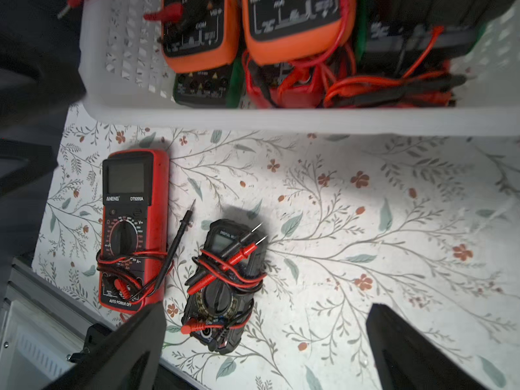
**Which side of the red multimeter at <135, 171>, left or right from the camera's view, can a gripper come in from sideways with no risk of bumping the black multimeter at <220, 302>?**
left

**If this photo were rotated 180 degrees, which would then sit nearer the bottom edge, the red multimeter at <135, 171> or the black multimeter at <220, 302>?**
the red multimeter

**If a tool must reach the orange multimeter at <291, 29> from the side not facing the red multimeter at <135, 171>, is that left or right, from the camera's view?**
right

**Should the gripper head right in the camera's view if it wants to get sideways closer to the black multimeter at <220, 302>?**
no

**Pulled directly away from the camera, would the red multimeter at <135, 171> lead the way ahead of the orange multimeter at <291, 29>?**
yes

